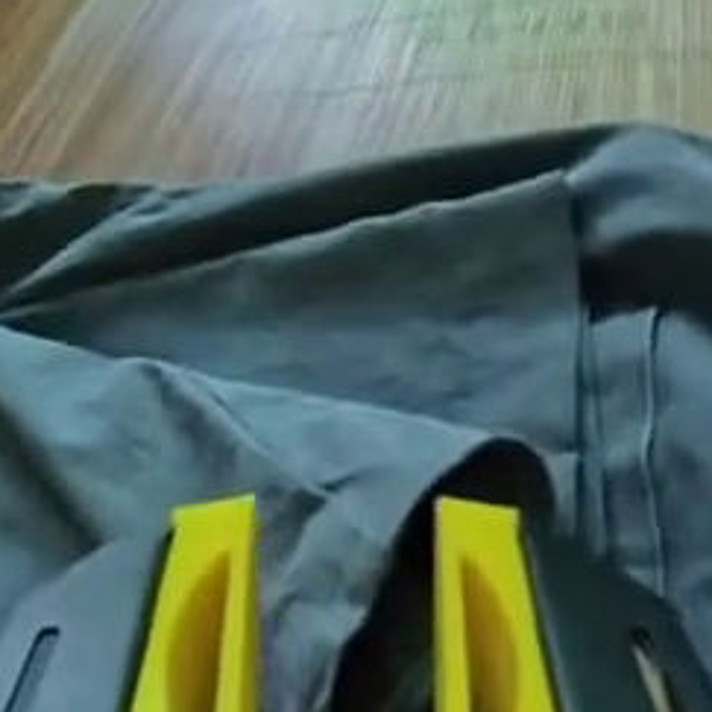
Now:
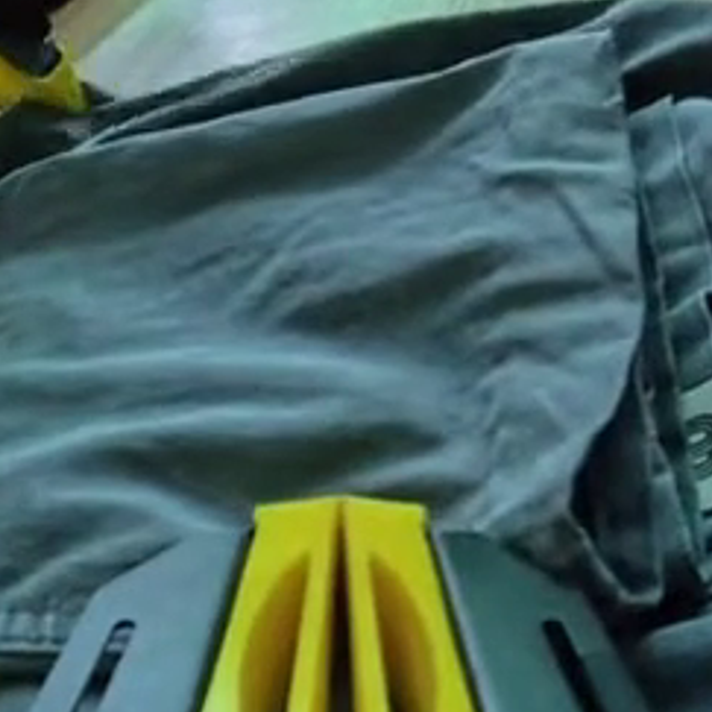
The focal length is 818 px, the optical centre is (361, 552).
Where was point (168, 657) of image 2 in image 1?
moved
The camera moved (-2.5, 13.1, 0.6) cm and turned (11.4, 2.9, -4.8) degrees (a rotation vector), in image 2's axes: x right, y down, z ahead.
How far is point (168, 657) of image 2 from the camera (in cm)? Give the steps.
Match in image 1: it moved, so can't triangulate
Depth by eye ≈ 9.1 cm
